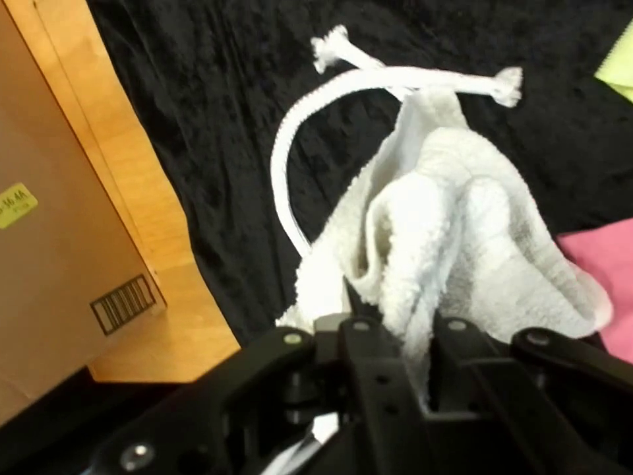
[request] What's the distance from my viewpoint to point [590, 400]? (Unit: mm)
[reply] Depth: 109 mm.
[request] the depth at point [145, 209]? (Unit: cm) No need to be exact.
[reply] About 52 cm from the camera.
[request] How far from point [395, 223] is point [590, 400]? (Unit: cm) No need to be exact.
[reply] About 7 cm, straight-line.
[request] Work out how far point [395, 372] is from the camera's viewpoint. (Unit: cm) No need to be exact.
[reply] Close to 10 cm.
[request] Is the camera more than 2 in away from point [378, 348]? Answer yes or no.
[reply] yes
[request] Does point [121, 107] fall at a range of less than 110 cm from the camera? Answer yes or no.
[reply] yes
